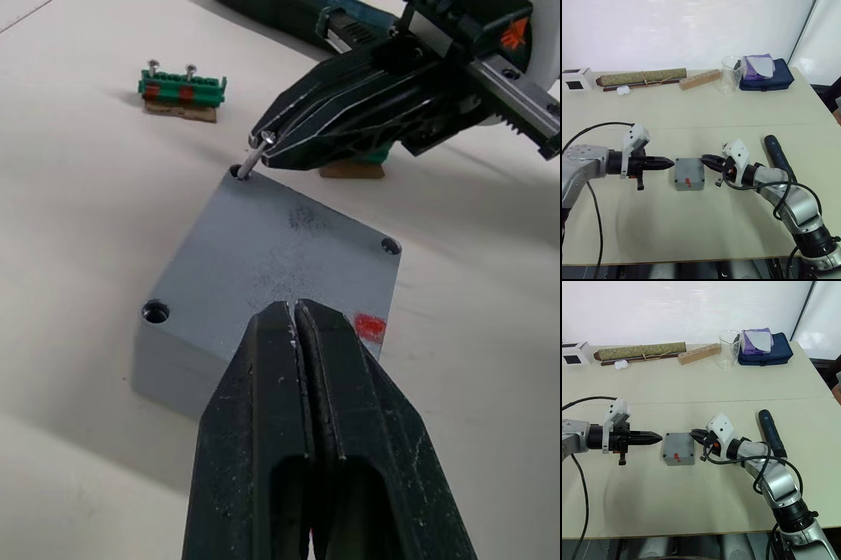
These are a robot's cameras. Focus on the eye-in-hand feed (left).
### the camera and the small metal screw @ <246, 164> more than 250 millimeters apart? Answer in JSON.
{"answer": false}

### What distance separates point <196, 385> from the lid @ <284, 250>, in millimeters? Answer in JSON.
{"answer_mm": 54}

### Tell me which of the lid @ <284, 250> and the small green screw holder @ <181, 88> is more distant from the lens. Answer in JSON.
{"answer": "small green screw holder"}

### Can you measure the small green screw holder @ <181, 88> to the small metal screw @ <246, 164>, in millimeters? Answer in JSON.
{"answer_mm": 108}

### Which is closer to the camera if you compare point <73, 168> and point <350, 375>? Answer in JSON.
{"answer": "point <350, 375>"}

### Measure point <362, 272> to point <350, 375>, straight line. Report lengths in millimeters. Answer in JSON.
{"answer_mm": 96}

